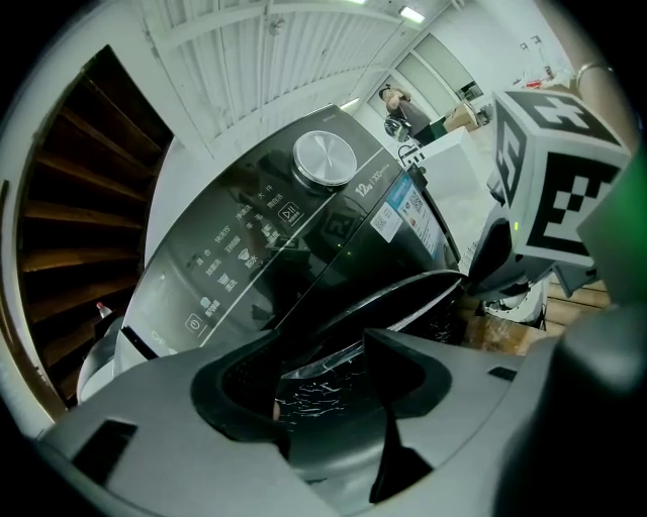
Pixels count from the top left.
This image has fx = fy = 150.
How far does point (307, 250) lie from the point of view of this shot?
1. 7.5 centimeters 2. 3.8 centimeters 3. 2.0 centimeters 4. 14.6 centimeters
4
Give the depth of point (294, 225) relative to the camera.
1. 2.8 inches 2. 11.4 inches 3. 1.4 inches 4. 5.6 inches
4
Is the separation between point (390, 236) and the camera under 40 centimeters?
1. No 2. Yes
2
